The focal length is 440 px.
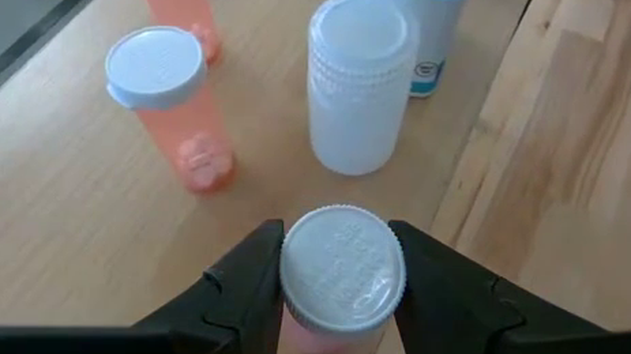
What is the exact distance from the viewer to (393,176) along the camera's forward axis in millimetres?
167

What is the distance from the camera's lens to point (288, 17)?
0.677 ft

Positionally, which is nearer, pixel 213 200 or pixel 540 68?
pixel 213 200

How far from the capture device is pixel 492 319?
6.3cm

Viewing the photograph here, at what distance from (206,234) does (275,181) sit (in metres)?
0.032

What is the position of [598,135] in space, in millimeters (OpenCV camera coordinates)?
(218, -32, 343)

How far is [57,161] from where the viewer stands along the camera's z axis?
0.176 m

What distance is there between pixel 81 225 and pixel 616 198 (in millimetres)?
341

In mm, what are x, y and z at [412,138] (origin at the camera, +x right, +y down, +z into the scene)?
(38, -15, 174)

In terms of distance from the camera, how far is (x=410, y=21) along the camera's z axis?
0.404ft

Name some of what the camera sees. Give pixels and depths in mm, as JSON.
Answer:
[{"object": "white cap", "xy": [340, 274], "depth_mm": 91}]

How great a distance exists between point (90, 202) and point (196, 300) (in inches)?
4.82

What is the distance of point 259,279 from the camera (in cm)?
7.3

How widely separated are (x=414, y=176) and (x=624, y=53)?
12.93 inches

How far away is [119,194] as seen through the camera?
0.550 feet

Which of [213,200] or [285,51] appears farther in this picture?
[285,51]

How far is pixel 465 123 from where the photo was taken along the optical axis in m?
0.178
